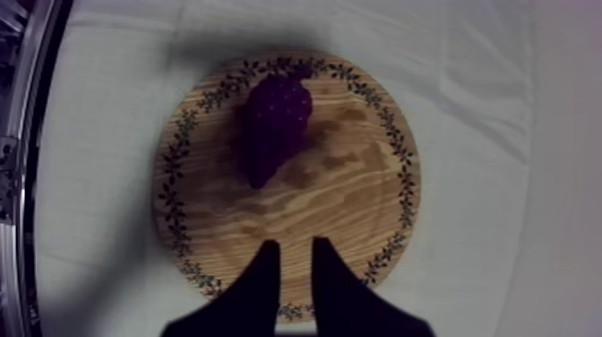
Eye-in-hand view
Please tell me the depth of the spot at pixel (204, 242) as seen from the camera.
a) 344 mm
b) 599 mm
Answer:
a
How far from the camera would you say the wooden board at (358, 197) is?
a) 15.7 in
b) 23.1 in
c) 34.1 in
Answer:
a
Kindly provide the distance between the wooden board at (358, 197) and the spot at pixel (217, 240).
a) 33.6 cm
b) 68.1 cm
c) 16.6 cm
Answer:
c
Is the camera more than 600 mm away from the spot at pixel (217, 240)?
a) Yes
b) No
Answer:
b
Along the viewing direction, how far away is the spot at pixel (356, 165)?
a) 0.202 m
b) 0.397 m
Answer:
b
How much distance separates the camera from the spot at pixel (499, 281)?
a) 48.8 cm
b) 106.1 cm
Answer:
a
